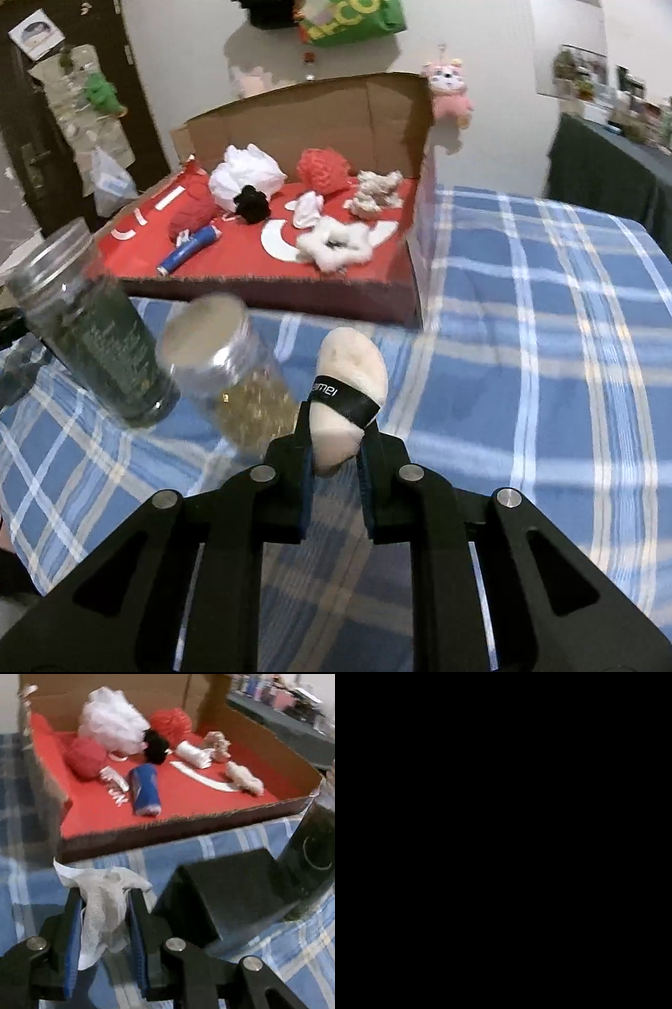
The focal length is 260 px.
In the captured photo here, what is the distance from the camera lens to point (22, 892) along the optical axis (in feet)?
0.472

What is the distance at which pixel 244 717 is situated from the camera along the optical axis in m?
0.401

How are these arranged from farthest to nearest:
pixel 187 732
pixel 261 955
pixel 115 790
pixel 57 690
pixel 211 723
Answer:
pixel 211 723, pixel 187 732, pixel 57 690, pixel 115 790, pixel 261 955

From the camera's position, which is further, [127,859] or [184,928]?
[127,859]

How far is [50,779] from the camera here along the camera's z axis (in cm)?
14.2

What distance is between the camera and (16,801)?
206 mm

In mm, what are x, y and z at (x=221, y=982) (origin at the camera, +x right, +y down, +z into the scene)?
(20, 45, 73)

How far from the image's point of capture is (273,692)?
4.132 ft

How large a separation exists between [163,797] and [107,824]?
8.0 cm

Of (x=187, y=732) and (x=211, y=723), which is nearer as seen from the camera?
(x=187, y=732)

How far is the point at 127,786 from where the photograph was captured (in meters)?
0.261

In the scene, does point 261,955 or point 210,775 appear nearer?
point 261,955

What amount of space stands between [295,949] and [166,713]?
0.350 m

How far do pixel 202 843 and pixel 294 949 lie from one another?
12.2 centimetres

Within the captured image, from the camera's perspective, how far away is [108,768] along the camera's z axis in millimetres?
260

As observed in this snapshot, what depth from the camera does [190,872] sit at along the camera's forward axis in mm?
117

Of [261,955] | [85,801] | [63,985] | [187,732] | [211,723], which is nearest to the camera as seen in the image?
[63,985]

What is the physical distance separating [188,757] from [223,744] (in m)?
0.075

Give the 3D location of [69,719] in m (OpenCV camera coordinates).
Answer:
(-0.138, -0.184, 0.331)

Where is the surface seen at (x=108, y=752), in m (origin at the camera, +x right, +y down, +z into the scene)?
(-0.072, -0.114, 0.307)

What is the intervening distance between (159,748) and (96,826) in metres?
0.149

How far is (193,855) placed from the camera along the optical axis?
211 millimetres

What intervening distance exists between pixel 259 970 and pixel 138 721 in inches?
12.40
